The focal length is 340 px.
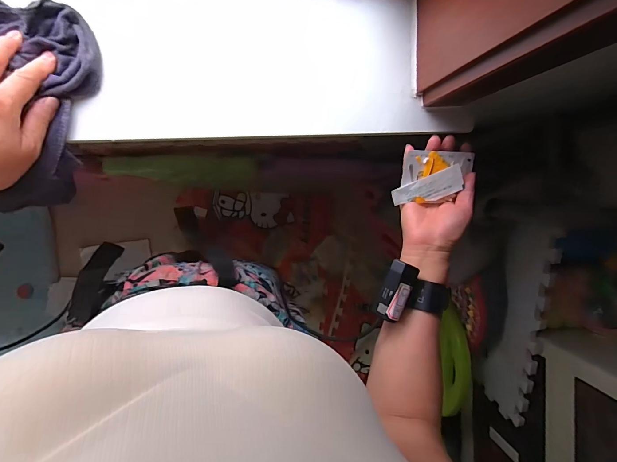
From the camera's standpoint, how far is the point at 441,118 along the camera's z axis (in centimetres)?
42.1

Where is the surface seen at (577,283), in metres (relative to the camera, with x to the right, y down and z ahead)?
(0.668, 0.127, 0.837)

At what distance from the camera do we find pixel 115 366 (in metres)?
0.179

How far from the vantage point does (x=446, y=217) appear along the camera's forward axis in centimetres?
42.6

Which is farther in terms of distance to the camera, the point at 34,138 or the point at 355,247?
the point at 355,247

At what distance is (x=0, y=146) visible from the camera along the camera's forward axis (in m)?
0.314

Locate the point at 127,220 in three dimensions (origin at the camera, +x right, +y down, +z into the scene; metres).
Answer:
(-0.677, -0.043, 1.312)

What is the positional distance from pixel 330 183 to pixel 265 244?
1.190 ft

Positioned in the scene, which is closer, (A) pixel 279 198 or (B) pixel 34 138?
(B) pixel 34 138

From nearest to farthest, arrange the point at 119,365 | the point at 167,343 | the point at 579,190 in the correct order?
the point at 119,365 → the point at 167,343 → the point at 579,190

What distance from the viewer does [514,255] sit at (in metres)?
0.806

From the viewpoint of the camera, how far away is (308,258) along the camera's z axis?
4.607 feet

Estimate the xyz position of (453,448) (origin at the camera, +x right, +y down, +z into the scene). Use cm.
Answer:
(52.7, 77.9, 126.8)

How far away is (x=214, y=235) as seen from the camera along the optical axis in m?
1.326

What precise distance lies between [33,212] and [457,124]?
140.5 cm

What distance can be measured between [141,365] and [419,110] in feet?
1.303

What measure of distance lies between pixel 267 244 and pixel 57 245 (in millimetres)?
745

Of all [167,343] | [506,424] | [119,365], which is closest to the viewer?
[119,365]

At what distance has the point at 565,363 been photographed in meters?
0.755

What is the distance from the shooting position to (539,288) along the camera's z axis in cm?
78.1

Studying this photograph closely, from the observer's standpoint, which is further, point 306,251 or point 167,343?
point 306,251

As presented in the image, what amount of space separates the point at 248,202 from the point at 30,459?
4.027 feet

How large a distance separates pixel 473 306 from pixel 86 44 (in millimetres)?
941
